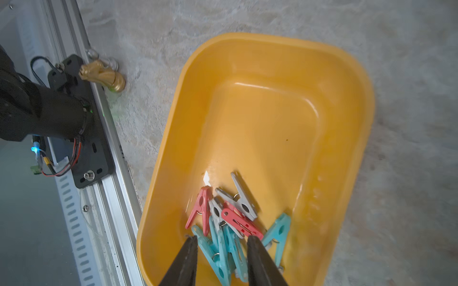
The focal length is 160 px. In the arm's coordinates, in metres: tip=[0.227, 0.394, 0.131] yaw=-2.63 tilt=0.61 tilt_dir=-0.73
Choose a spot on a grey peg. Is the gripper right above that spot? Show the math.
Grey peg: pixel (242, 198)
Where the gripper would land: (241, 207)
Error right in the image ≈ 0.002 m
Error up in the image ≈ 0.009 m
Image right, in the arm's axes = (cos(yaw), sin(yaw)) = (cos(-2.63), sin(-2.63)) = (-0.872, -0.490)
Image up, in the arm's axes = (-sin(yaw), cos(yaw)) = (0.490, -0.872)
Move = error right × image right + error up × image up = 0.002 × (-0.872, -0.490) + 0.009 × (0.490, -0.872) = (0.003, -0.009) m
Goal = tip + move = (0.227, 0.394) + (0.003, -0.009) = (0.230, 0.385) m
Length of the move = √(0.003² + (-0.009)²) = 0.009 m
Lined up (within 0.02 m)? 0.009 < 0.02, so yes
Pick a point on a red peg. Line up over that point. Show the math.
Red peg: pixel (242, 223)
Where the gripper would land: (241, 207)
Error right in the image ≈ 0.001 m
Error up in the image ≈ -0.017 m
Image right, in the arm's axes = (cos(yaw), sin(yaw)) = (cos(-2.63), sin(-2.63)) = (-0.872, -0.490)
Image up, in the arm's axes = (-sin(yaw), cos(yaw)) = (0.490, -0.872)
Move = error right × image right + error up × image up = 0.001 × (-0.872, -0.490) + (-0.017) × (0.490, -0.872) = (-0.009, 0.014) m
Goal = tip + move = (0.227, 0.394) + (-0.009, 0.014) = (0.218, 0.408) m
Length of the move = √((-0.009)² + 0.014²) = 0.017 m
Already lined up (within 0.02 m)? 0.017 < 0.02, so yes
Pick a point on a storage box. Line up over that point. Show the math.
Storage box: pixel (351, 119)
Where the gripper would land: (241, 207)
Error right in the image ≈ 0.097 m
Error up in the image ≈ 0.079 m
Image right, in the arm's axes = (cos(yaw), sin(yaw)) = (cos(-2.63), sin(-2.63)) = (-0.872, -0.490)
Image up, in the arm's axes = (-sin(yaw), cos(yaw)) = (0.490, -0.872)
Move = error right × image right + error up × image up = 0.097 × (-0.872, -0.490) + 0.079 × (0.490, -0.872) = (-0.046, -0.116) m
Goal = tip + move = (0.227, 0.394) + (-0.046, -0.116) = (0.181, 0.278) m
Length of the move = √((-0.046)² + (-0.116)²) = 0.125 m
Already lined up (within 0.02 m)? 0.125 ≥ 0.02, so no
